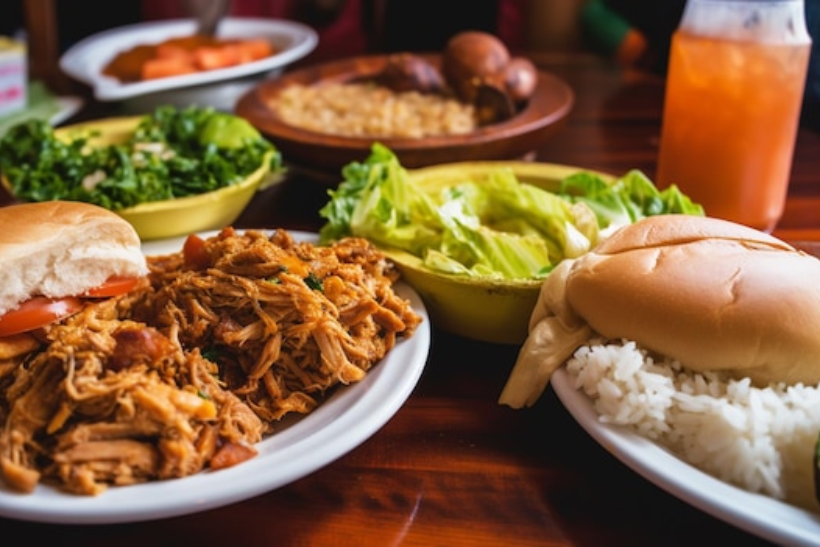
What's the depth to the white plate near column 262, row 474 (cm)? about 49.6 cm
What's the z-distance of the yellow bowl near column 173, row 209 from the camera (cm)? about 71.4 cm
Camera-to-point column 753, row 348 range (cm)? about 52.7 cm
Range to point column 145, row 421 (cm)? about 51.8 cm
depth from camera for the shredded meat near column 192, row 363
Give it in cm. about 54.9 cm
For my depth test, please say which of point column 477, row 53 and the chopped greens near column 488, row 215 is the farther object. point column 477, row 53
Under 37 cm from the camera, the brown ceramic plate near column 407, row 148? no
